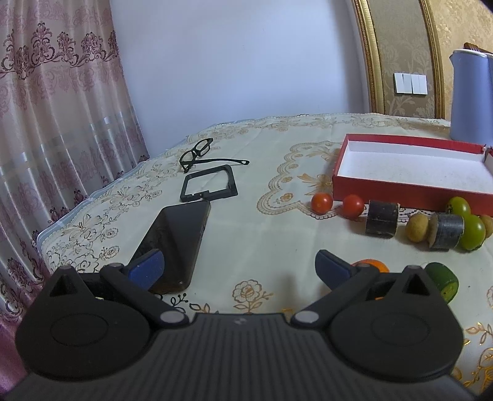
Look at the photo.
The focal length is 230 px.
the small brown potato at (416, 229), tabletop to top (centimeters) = 2.6
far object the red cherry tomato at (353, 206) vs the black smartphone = black smartphone
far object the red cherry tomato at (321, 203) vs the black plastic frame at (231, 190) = black plastic frame
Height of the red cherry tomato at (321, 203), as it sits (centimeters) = 2.0
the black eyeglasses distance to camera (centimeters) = 52.6
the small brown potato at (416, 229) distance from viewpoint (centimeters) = 17.0
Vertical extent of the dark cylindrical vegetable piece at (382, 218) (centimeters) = 3.2
